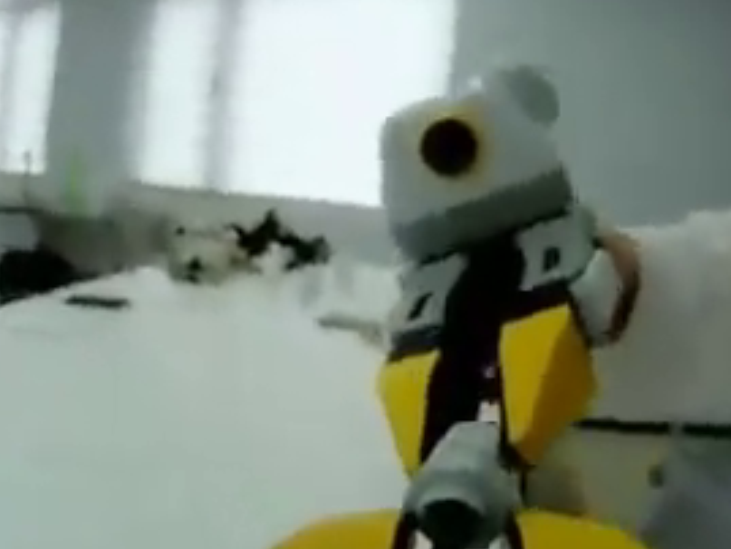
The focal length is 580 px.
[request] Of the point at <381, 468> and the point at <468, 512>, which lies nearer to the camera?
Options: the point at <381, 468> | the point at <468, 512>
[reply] the point at <468, 512>
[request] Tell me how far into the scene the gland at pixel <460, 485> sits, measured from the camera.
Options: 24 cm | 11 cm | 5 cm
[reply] 11 cm
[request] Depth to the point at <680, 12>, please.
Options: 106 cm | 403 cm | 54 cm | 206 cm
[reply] 206 cm
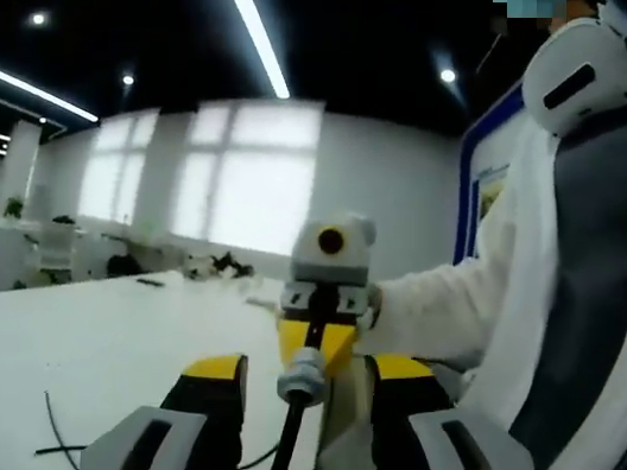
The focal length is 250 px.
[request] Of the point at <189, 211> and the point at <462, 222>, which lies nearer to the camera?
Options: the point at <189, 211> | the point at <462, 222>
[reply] the point at <462, 222>
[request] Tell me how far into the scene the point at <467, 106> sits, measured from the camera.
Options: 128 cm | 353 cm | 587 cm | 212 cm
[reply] 212 cm
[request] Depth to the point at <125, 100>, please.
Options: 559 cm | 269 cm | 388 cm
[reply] 269 cm
